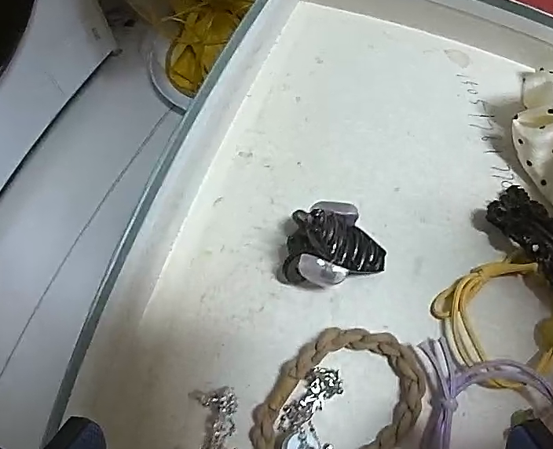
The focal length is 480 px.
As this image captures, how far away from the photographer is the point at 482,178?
0.622 feet

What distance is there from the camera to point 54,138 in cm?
91.6

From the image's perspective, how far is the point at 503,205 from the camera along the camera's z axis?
0.175 meters

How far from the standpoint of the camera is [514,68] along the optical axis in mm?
216

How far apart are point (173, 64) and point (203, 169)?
813mm

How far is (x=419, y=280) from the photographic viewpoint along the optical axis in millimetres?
173

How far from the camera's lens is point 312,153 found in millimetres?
200

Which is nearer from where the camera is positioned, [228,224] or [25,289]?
[228,224]

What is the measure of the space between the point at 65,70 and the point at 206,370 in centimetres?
87.0

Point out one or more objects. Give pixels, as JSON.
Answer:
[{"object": "purple hair tie", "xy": [455, 412]}, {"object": "braided tan tie", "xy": [404, 383]}, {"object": "yellow hair tie", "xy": [481, 312]}]

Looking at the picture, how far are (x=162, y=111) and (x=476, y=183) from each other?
0.824 m

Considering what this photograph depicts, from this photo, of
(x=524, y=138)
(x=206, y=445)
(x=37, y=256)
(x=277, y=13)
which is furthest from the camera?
(x=37, y=256)

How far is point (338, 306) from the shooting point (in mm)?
172

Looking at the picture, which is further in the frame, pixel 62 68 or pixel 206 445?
pixel 62 68

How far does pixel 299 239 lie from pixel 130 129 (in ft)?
2.720

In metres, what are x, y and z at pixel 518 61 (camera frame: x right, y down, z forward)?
(0.120, -0.087, 0.217)

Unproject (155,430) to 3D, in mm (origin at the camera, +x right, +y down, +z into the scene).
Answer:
(-44, 72, 159)

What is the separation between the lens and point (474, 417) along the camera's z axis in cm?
15.0
